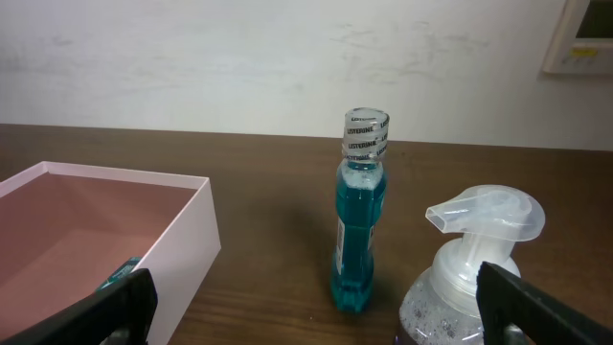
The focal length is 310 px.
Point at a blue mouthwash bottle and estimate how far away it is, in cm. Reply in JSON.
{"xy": [360, 172], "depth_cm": 21.7}
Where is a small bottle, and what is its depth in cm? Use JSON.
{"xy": [492, 212], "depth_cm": 13.9}
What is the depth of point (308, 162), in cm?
53.5
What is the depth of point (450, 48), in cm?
51.4
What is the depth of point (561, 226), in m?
0.386
